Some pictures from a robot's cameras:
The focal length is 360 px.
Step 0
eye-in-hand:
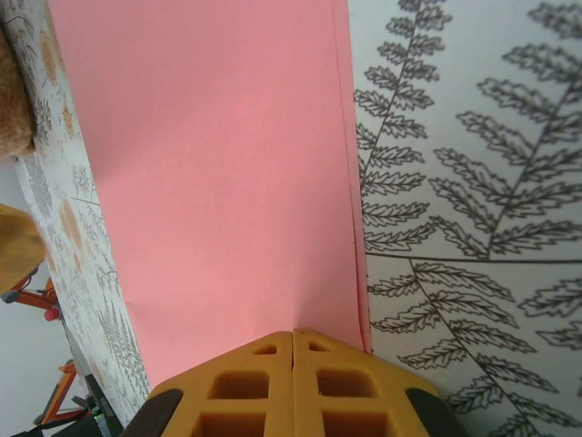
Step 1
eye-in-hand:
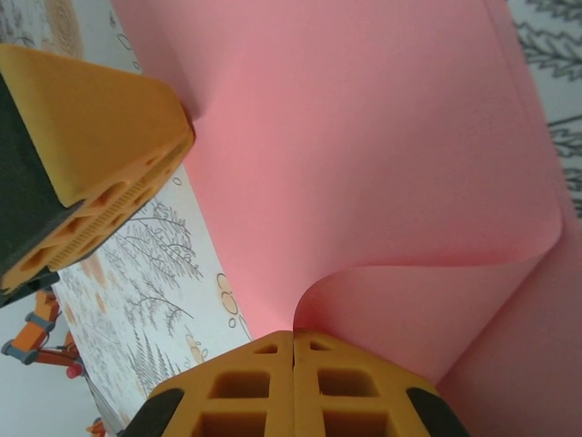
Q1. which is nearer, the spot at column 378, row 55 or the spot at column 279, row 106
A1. The spot at column 378, row 55.

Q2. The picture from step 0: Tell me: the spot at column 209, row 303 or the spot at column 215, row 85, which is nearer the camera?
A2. The spot at column 215, row 85.

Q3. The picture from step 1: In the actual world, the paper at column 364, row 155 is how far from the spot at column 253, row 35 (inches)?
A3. Around 1.5 inches.

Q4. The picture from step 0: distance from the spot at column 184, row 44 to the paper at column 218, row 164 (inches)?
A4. Around 1.3 inches.

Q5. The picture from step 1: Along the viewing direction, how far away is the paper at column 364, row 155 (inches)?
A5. Around 2.7 inches.

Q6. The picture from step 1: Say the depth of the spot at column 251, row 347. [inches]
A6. Around 3.2 inches.

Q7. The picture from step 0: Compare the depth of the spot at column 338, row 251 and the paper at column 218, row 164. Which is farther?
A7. The paper at column 218, row 164.

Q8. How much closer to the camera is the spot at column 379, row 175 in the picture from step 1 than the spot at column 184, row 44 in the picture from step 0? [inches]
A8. 1.1 inches.

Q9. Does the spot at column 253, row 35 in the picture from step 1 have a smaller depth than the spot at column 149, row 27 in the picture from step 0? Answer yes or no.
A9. Yes.

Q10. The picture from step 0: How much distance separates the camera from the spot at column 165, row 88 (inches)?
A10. Around 4.4 inches.

